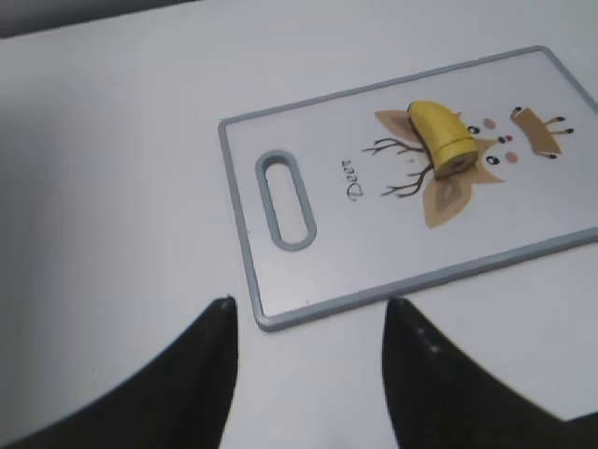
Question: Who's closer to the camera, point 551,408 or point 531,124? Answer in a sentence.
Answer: Comparing point 551,408 and point 531,124, the smaller distance from the camera belongs to point 551,408.

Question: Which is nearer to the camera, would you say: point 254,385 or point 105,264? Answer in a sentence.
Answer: Of point 254,385 and point 105,264, the one in front from the camera's view is point 254,385.

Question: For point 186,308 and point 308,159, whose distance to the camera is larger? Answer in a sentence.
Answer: Ranking point 186,308 and point 308,159 by depth, the farther comes out as point 308,159.

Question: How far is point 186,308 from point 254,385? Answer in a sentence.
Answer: The direct distance between point 186,308 and point 254,385 works out to 83 millimetres.

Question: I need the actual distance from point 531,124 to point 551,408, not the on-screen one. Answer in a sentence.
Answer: distance from point 531,124 to point 551,408 is roughly 253 millimetres

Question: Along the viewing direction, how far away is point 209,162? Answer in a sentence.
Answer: From the lens, point 209,162 is about 444 millimetres away.

